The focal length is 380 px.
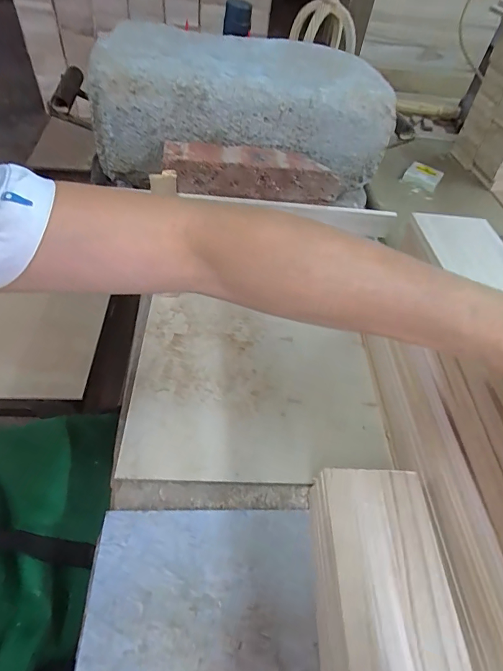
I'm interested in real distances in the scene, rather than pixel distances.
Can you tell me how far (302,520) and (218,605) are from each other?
0.350 feet

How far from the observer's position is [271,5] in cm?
183.2

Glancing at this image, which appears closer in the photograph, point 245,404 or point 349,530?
point 349,530

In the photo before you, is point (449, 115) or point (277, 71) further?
point (449, 115)

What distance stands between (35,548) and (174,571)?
159mm

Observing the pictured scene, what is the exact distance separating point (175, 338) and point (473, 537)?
38.6cm

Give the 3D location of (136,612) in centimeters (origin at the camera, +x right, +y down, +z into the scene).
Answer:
(-9.7, 23.4, 32.1)

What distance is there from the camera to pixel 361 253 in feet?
0.733

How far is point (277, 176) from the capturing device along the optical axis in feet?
1.432

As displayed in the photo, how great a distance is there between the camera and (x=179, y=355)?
498 mm

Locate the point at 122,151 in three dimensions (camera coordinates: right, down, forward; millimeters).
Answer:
(-150, -213, 441)

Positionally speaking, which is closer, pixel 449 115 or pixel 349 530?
pixel 349 530

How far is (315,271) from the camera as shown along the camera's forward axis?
22.6cm

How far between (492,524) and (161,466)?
30.0cm

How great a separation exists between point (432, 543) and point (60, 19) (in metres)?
2.502

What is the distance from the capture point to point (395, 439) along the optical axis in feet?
1.451

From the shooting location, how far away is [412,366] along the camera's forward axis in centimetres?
42.0

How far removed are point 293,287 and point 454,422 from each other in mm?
224

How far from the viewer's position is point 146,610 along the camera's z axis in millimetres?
322

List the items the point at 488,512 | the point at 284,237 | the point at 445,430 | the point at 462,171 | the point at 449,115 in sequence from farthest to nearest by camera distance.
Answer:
the point at 449,115 > the point at 462,171 > the point at 445,430 > the point at 488,512 > the point at 284,237

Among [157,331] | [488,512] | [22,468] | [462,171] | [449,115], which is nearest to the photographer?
[488,512]

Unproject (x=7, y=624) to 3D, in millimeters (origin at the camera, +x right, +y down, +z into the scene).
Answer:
(-228, 271, 356)

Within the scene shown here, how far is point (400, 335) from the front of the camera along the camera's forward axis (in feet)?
0.763
